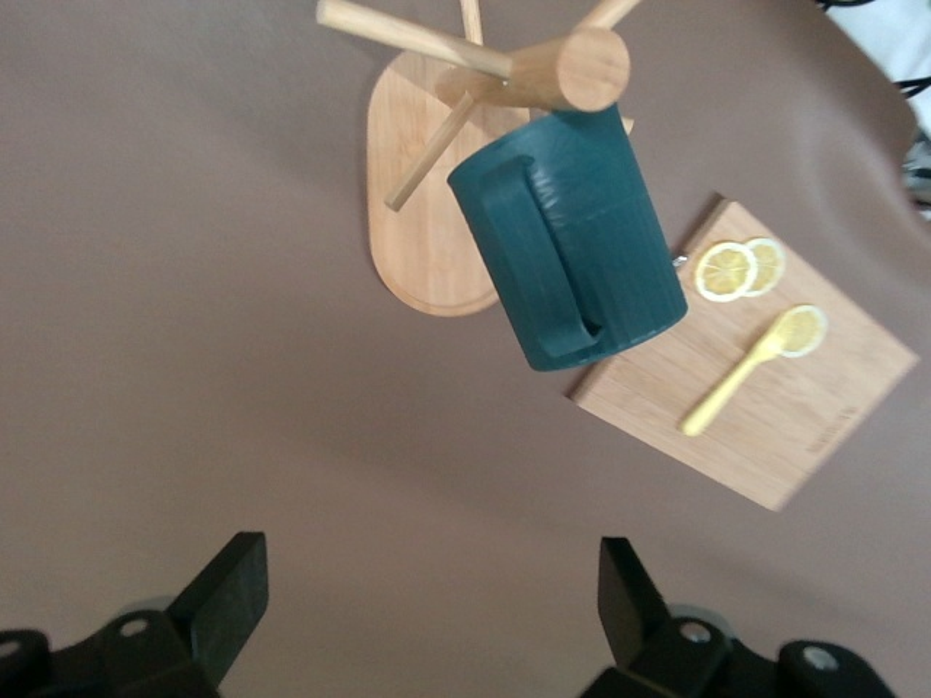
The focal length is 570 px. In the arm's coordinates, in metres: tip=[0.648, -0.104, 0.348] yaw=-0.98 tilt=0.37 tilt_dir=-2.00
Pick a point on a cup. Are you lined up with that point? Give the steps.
Cup: pixel (573, 240)
Going straight down, the gripper lands at: (373, 272)
Gap right in the image ≈ 0.068 m
Gap up in the image ≈ 0.077 m
Image right, in the arm's axes = (cos(yaw), sin(yaw)) = (cos(-0.98), sin(-0.98)) = (0.557, -0.830)
Image up, in the arm's axes = (-sin(yaw), cos(yaw)) = (0.830, 0.557)
Move = gap right × image right + gap up × image up = 0.068 × (0.557, -0.830) + 0.077 × (0.830, 0.557) = (0.102, -0.014) m
New position = tip + move = (0.648, -0.104) + (0.102, -0.014) = (0.750, -0.118) m
Distance to move = √(0.102² + (-0.014)²) = 0.103 m
Lined up (within 0.02 m)? 0.103 ≥ 0.02, so no
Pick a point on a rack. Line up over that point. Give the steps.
Rack: pixel (424, 202)
Going straight down, the gripper lands at: (373, 272)
Gap right in the image ≈ 0.045 m
Gap up in the image ≈ 0.058 m
Image right, in the arm's axes = (cos(yaw), sin(yaw)) = (cos(-0.98), sin(-0.98)) = (0.557, -0.830)
Image up, in the arm's axes = (-sin(yaw), cos(yaw)) = (0.830, 0.557)
Move = gap right × image right + gap up × image up = 0.045 × (0.557, -0.830) + 0.058 × (0.830, 0.557) = (0.073, -0.005) m
New position = tip + move = (0.648, -0.104) + (0.073, -0.005) = (0.721, -0.109) m
Distance to move = √(0.073² + (-0.005)²) = 0.073 m
Lined up already (within 0.02 m)? 0.073 ≥ 0.02, so no
